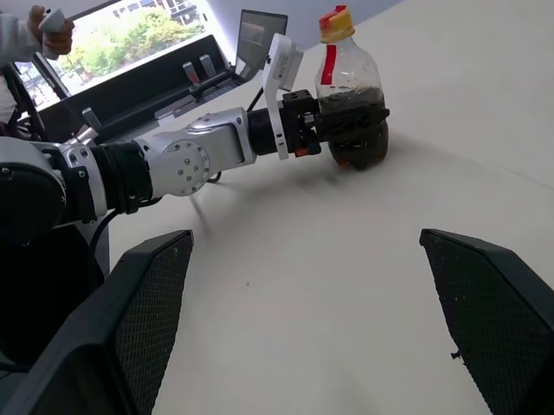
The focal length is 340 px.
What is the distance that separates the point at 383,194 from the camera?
0.336 meters

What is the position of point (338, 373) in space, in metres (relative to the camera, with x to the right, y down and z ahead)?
(0.044, 0.108, 0.221)

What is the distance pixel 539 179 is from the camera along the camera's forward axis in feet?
0.940

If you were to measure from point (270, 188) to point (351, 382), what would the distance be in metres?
0.235

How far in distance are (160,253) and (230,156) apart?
0.919ft

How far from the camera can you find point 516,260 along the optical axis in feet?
0.238

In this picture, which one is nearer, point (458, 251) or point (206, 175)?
point (458, 251)

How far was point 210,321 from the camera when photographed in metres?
0.288

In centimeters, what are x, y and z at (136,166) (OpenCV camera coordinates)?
(-12.1, -3.6, 30.6)

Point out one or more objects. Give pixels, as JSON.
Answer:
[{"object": "window", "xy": [129, 35]}]

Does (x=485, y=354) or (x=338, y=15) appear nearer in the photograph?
(x=485, y=354)

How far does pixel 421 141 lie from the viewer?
0.378 m

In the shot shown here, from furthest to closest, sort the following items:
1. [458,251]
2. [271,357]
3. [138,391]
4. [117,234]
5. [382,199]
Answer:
1. [117,234]
2. [382,199]
3. [271,357]
4. [458,251]
5. [138,391]

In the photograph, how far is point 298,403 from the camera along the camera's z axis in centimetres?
21.5

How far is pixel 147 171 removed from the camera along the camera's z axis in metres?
0.311

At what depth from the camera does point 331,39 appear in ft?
0.997

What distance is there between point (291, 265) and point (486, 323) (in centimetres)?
23.7

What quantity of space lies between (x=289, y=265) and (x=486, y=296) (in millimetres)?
238
